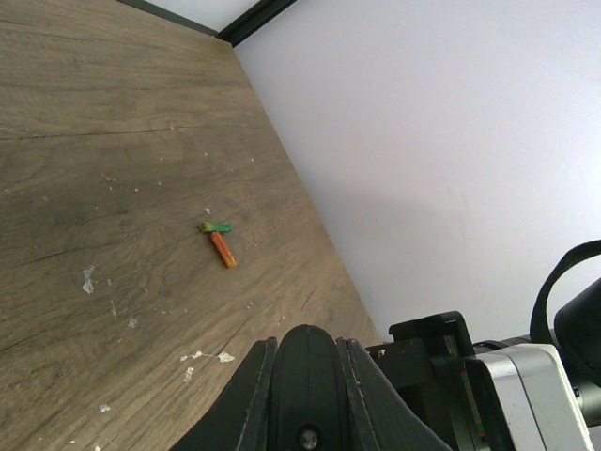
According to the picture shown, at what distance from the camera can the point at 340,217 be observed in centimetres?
76.3

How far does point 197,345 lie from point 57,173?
18.3 cm

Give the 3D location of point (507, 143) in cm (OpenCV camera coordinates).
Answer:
(35.6, -14.9, 63.8)

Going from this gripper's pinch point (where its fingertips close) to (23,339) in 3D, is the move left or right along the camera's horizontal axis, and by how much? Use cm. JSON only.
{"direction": "left", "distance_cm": 16.9}

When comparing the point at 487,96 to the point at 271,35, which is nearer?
the point at 487,96

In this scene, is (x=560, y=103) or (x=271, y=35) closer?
(x=560, y=103)

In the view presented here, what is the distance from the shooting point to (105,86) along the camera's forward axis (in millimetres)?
362

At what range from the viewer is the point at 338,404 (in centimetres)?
7.1

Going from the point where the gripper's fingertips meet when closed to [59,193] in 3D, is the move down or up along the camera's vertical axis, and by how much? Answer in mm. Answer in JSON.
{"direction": "up", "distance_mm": 62}

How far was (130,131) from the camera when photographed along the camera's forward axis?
367mm

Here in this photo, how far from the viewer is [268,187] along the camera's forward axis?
586 mm

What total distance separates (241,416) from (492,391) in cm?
10.8

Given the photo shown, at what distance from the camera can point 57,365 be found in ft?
0.75

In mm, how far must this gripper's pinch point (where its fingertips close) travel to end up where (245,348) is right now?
313

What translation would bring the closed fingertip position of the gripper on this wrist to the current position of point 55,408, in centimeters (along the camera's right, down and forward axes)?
(-15.0, 7.3, 12.4)

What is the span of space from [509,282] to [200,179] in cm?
60.0

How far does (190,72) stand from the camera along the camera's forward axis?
20.31 inches

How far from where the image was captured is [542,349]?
132mm

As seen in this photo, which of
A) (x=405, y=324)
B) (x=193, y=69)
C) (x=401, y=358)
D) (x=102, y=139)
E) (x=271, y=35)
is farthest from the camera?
(x=271, y=35)

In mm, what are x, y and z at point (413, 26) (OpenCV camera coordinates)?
(191, -352, 636)

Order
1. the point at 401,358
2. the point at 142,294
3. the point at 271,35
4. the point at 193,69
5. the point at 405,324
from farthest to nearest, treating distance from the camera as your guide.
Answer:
the point at 271,35
the point at 193,69
the point at 142,294
the point at 405,324
the point at 401,358

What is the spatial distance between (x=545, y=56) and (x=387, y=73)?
25.1cm

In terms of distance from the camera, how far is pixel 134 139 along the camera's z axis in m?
0.37

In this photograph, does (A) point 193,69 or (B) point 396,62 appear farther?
(B) point 396,62

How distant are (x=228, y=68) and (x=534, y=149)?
0.55 m

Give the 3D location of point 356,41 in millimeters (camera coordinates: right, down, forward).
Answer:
(95, -342, 670)

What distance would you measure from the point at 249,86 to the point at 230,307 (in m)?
0.45
